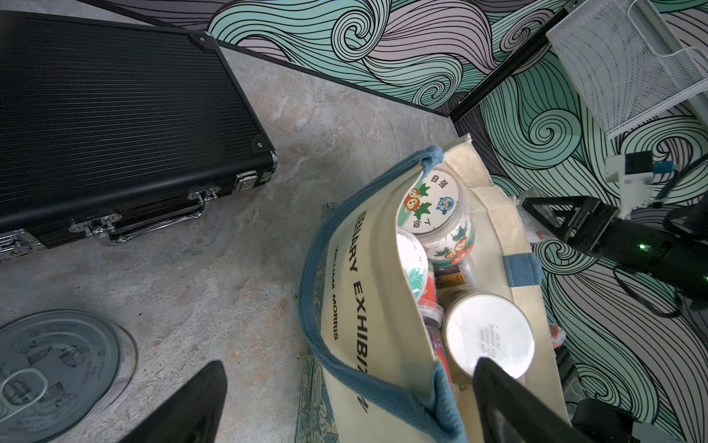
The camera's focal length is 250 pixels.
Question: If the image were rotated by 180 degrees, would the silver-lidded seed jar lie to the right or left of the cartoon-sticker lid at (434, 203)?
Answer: right

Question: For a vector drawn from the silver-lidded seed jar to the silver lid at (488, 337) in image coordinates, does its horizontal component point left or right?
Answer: right

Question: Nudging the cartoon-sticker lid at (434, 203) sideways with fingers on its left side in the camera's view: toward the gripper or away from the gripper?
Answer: away from the gripper

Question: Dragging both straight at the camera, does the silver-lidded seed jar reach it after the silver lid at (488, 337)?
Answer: no

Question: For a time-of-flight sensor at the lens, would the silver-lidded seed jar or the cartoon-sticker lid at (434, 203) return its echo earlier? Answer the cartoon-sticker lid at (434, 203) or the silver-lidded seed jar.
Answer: the silver-lidded seed jar

